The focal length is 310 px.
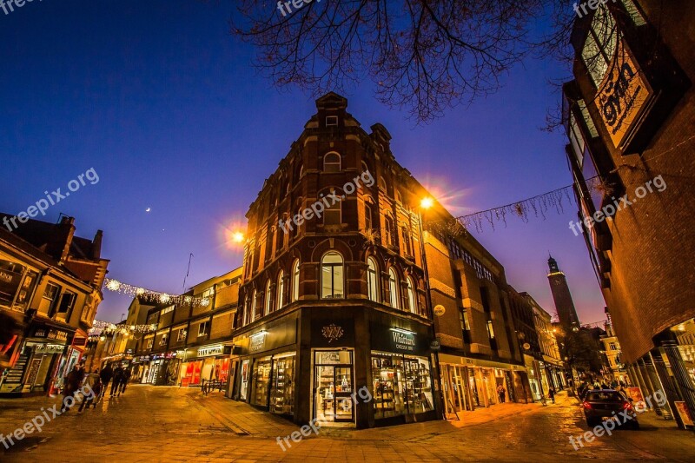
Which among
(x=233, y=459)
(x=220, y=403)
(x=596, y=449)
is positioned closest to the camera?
(x=233, y=459)

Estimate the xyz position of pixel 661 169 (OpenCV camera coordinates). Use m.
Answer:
(8.00, -1.57, 7.95)

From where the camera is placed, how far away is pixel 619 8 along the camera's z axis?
5.17 m

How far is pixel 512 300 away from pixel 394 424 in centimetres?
2885

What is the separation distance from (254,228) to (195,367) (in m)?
18.3

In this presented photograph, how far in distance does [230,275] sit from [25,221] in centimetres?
1589

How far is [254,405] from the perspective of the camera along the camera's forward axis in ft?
54.6

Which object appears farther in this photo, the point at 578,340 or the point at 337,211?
the point at 578,340

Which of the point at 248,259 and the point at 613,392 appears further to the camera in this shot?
the point at 248,259

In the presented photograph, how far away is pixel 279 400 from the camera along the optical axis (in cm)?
1462

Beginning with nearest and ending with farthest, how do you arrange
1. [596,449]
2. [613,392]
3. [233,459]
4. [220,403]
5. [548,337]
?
[233,459] → [596,449] → [613,392] → [220,403] → [548,337]

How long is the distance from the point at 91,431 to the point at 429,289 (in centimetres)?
1693

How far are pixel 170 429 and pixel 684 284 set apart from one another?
15609 mm

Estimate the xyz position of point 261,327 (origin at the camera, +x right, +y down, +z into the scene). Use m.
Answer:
(-4.97, 5.50, 17.94)

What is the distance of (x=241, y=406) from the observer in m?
16.8

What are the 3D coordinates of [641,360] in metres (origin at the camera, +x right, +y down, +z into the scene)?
(17.37, 7.65, 18.42)

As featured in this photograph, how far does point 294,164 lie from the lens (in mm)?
20062

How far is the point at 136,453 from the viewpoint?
6.91 meters

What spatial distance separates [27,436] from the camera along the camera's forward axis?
7.81 metres

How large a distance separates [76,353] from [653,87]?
33.6 m

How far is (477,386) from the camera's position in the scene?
23.9m

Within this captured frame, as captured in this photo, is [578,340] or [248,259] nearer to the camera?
[248,259]

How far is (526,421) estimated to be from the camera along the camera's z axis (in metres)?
16.1
